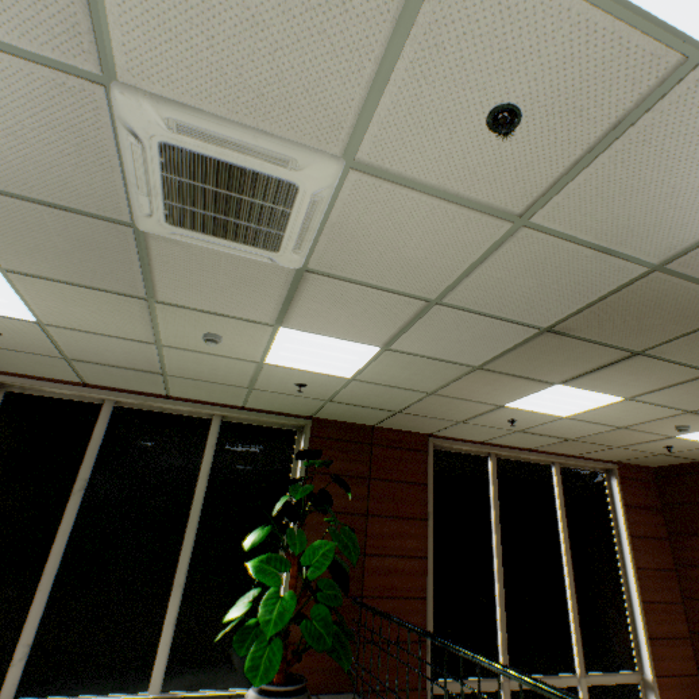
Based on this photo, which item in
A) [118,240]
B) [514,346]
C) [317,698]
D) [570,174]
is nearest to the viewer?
[570,174]

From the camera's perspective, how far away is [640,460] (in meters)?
7.94

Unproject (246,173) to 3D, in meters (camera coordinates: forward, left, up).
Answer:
(2.06, 0.49, 0.85)

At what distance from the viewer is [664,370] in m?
3.93

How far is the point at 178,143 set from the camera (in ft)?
6.35

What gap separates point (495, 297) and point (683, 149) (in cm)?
144

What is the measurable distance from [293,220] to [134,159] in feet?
2.59

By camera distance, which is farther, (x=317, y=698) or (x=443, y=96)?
(x=317, y=698)

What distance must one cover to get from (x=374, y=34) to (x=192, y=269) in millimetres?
2053

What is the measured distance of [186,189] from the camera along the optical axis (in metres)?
2.21

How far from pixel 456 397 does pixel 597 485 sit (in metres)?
4.82

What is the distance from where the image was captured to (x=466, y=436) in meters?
7.15

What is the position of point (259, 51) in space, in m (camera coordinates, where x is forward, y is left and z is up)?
(1.55, 0.33, 1.11)

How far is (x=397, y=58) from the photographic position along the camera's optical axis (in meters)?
1.52

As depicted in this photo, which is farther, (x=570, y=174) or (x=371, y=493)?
(x=371, y=493)

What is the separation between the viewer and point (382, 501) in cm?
660

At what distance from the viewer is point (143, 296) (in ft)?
11.4

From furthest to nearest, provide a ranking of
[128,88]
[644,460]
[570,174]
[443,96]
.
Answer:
1. [644,460]
2. [570,174]
3. [128,88]
4. [443,96]

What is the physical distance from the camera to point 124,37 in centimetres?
156

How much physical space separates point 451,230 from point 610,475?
7910mm

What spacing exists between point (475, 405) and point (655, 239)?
349 cm

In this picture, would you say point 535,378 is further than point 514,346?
Yes

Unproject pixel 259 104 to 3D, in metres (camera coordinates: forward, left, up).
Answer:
(1.76, 0.37, 1.02)
